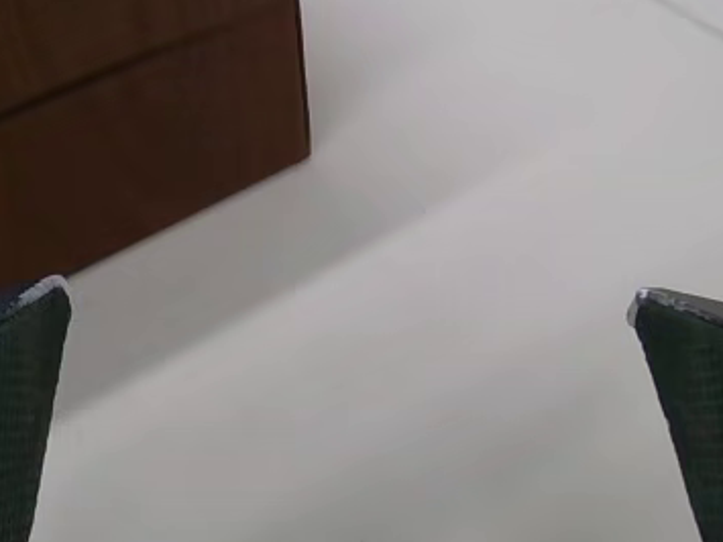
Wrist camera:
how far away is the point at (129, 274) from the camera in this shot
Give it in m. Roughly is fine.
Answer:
Around 0.19 m.
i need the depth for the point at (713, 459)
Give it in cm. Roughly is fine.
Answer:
Around 9 cm.
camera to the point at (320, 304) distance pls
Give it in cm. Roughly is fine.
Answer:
Around 18 cm.
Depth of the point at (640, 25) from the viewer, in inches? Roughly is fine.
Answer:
Around 10 in.
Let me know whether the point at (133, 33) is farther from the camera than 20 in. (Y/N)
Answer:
N.
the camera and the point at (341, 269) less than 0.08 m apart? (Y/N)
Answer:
N.
